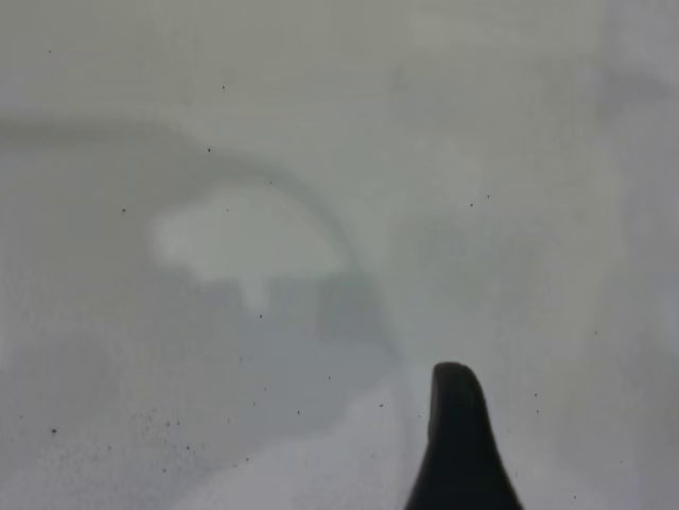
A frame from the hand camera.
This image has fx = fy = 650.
Question: camera to pixel <241, 193> distance pls
Options: 10 centimetres | 5 centimetres | 22 centimetres | 48 centimetres
Answer: 22 centimetres

Question: What distance separates pixel <389, 149> from the camera?
Options: 52 centimetres | 113 centimetres | 24 centimetres
Answer: 24 centimetres

Question: From this vantage point, how far off is pixel <258, 224>?
Options: 23 centimetres | 14 centimetres | 8 centimetres | 5 centimetres
Answer: 23 centimetres

Question: From where this photo was taken, how far away is pixel <441, 197>?
Options: 16 centimetres | 25 centimetres | 11 centimetres
Answer: 25 centimetres

Question: Is the separation between pixel <659, 328> and the camera under 62 centimetres?
Options: No | Yes
Answer: Yes

Question: What's the depth of pixel <295, 308> in this frame?
Options: 35 centimetres | 23 centimetres
Answer: 23 centimetres

Question: Pixel <258, 224> to pixel <389, 149>, how far? Round it.
Answer: 6 centimetres

